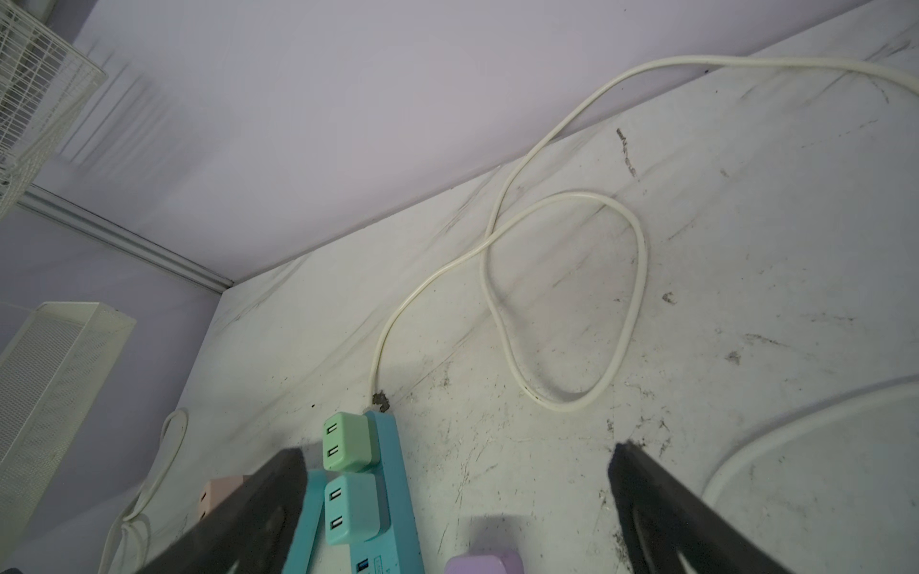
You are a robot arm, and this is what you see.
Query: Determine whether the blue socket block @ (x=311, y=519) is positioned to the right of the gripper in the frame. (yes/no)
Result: No
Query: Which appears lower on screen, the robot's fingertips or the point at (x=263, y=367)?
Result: The robot's fingertips are lower in the shot.
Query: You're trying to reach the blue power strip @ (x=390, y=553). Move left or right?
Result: Left!
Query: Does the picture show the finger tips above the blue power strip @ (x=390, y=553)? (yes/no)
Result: Yes.
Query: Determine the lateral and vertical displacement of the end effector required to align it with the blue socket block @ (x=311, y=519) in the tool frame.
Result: You'd move 13.6 cm to the left and 25.1 cm down.
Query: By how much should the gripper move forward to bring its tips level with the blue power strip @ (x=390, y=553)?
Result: 7.6 cm or so.
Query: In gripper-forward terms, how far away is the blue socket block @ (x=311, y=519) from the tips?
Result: Roughly 12.1 cm ahead of the tips.
